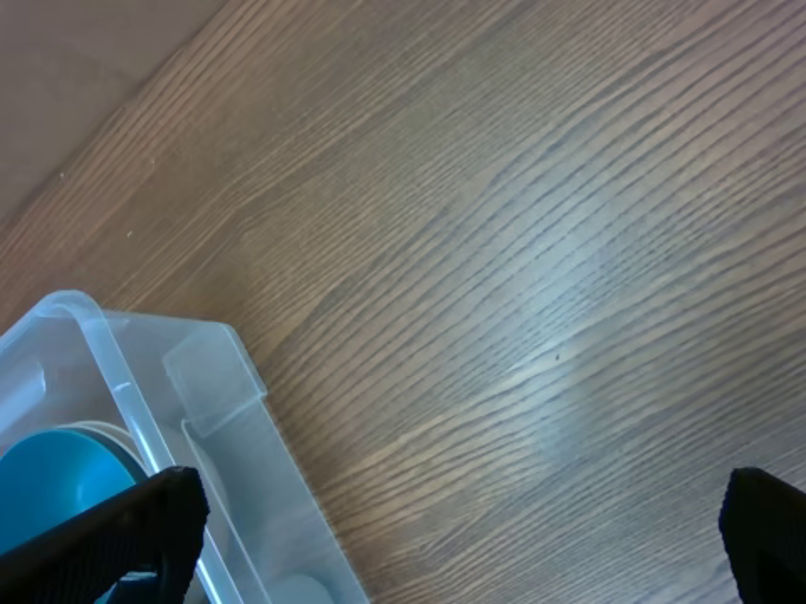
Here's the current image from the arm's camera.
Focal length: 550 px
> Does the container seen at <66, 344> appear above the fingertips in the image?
Yes.
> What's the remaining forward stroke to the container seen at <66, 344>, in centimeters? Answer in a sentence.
The forward offset of the container seen at <66, 344> from the gripper's fingertips along the gripper's pointing direction is 22.5 centimeters.
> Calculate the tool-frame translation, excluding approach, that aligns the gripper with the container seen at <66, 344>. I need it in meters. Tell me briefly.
It's 0.247 meters left and 0.096 meters down.
